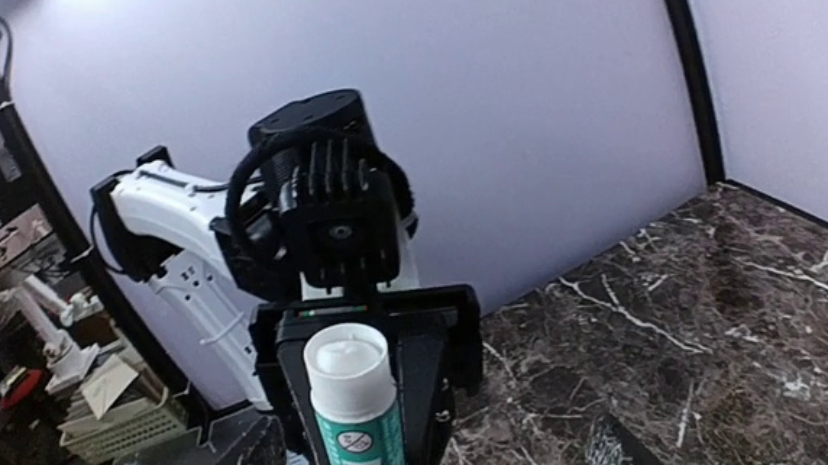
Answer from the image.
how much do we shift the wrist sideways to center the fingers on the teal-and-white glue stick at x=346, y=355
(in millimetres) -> 22 mm to the left
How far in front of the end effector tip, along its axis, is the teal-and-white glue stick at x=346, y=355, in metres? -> Approx. 0.027 m
